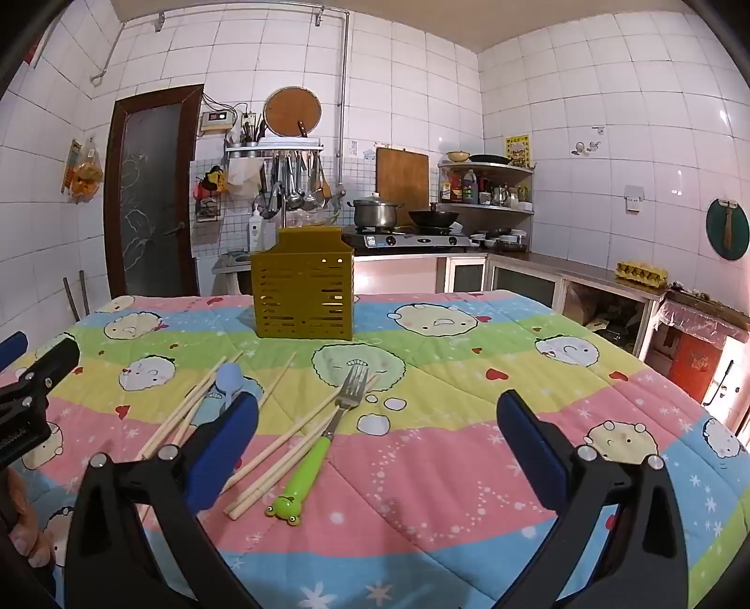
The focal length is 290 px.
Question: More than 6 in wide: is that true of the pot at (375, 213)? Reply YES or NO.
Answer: YES

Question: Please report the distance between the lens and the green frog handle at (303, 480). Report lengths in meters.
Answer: Around 0.17 m

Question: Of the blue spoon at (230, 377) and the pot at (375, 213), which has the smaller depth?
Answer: The blue spoon

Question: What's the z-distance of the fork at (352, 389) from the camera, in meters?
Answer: Around 0.30 m

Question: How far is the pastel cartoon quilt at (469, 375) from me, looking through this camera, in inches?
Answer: Around 12 in

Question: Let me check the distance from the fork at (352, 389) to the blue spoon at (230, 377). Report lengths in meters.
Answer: Around 0.14 m

